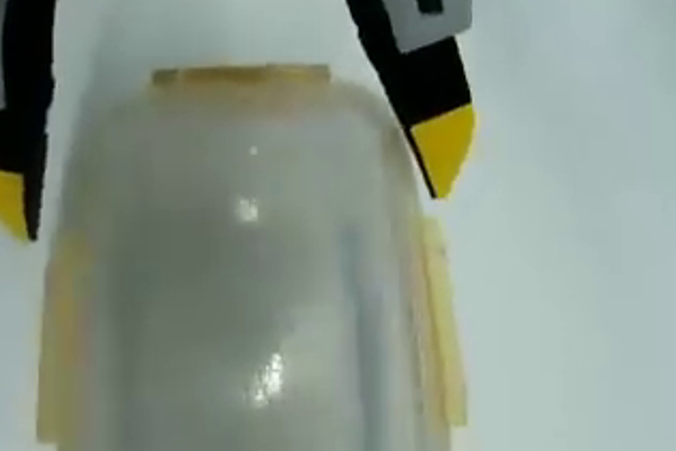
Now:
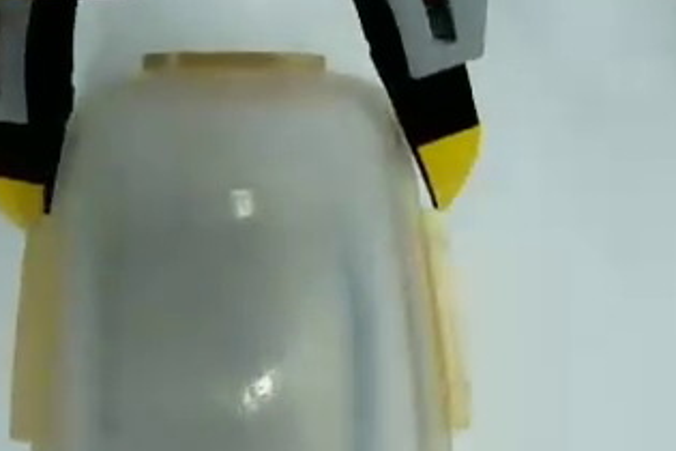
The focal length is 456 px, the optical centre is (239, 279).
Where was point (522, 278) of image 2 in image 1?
[506, 289]
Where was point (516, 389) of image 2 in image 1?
[495, 404]
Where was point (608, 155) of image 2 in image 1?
[605, 159]
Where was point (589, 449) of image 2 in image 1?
out of view
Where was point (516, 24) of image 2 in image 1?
[511, 22]
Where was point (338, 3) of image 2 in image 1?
out of view
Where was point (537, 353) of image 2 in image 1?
[519, 367]
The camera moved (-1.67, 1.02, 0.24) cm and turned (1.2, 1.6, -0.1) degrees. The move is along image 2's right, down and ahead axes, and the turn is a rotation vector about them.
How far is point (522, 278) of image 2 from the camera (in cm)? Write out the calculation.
In image 1: (506, 289)
Lens distortion: too large to triangulate
Depth by eye ≈ 19.8 cm
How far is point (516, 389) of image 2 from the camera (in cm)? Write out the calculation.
In image 1: (495, 404)
Lens distortion: too large to triangulate
Depth by eye ≈ 18.1 cm
